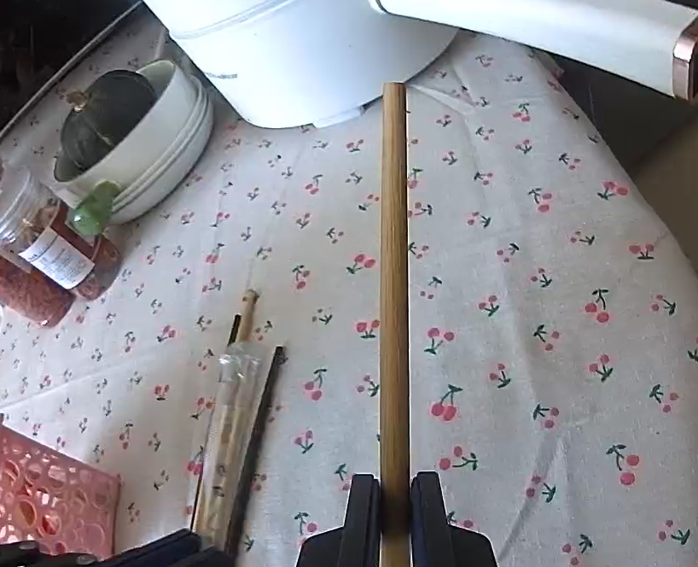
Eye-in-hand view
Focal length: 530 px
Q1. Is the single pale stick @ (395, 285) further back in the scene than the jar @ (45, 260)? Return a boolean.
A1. False

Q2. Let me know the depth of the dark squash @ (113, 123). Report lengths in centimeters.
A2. Estimated at 40.7 centimeters.

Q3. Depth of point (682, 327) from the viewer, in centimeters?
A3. 20.1 centimeters or so.

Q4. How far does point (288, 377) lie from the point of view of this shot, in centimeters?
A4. It's roughly 28.8 centimeters from the lens.

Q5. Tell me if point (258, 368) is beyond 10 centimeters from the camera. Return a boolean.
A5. True

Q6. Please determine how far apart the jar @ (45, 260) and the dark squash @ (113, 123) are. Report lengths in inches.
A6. Best guess: 5.0 inches.

